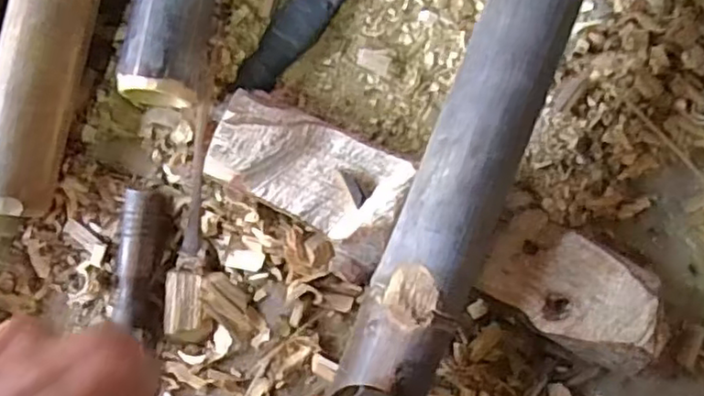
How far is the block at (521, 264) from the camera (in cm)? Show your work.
Edge pixels: (205, 162), (664, 333)
Actual size ≈ 34.5 cm
Size in pixels = sqrt((664 - 205)^2 + (333 - 162)^2) = 490 px
Focal length ≈ 650 px
Distance = focal length * actual size / size in pixels = 650 * 34.5 / 490 = 45.8 cm
